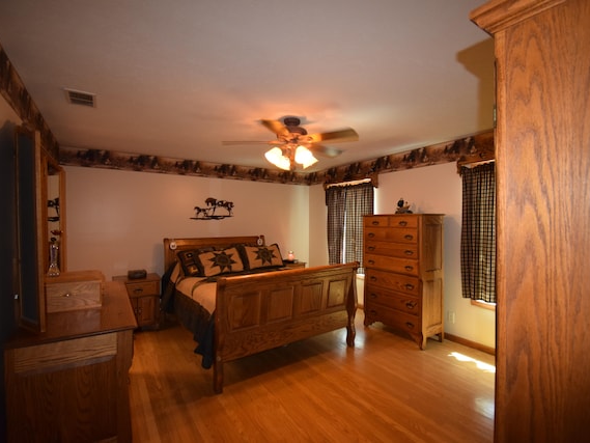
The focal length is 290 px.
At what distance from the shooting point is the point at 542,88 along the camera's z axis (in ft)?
1.90

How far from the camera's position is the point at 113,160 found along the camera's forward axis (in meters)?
4.07

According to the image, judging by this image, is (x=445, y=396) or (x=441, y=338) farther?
(x=441, y=338)

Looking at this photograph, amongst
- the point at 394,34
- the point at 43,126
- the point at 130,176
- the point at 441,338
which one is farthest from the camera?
the point at 130,176

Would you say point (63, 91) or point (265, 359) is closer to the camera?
point (63, 91)

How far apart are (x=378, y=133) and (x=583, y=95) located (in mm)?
2668

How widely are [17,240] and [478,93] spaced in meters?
3.03

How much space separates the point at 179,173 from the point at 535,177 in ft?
15.0

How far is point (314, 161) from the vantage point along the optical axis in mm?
2565

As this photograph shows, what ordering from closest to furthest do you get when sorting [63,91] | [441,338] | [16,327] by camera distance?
[16,327]
[63,91]
[441,338]

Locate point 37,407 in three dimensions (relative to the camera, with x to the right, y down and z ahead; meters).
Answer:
(-1.26, 0.91, 1.51)

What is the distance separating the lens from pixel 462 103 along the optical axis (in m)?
2.24

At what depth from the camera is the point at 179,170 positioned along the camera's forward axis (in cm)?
451

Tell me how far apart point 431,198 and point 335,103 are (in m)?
2.11

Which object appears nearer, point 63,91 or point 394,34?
point 394,34

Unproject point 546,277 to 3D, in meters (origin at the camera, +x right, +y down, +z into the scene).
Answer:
(0.52, 0.12, 0.58)

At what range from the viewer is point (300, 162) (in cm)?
254

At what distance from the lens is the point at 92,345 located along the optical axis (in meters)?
1.60

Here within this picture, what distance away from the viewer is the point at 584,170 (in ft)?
1.75

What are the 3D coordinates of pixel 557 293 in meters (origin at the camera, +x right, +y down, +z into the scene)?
(0.53, 0.14, 0.57)

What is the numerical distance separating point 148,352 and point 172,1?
10.9 ft

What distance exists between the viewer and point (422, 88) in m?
2.01

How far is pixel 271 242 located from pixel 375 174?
222cm
